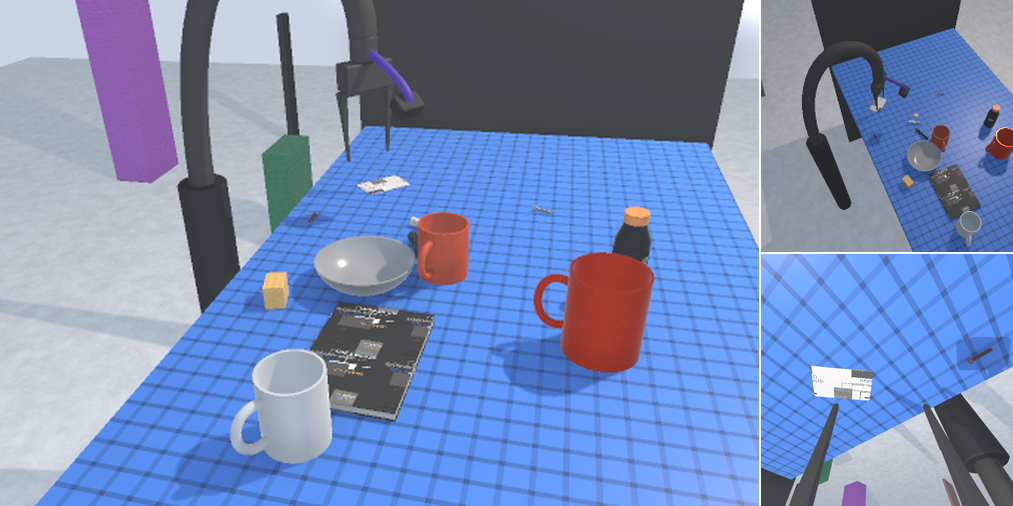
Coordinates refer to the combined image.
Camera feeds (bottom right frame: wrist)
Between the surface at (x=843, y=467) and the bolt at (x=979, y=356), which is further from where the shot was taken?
surface at (x=843, y=467)
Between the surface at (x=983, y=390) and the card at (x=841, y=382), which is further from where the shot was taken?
surface at (x=983, y=390)
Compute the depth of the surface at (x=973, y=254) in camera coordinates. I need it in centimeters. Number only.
14.4
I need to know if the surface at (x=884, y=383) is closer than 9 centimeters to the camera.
No
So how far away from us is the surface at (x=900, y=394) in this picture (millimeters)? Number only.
232
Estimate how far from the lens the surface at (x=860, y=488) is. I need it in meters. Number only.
2.084
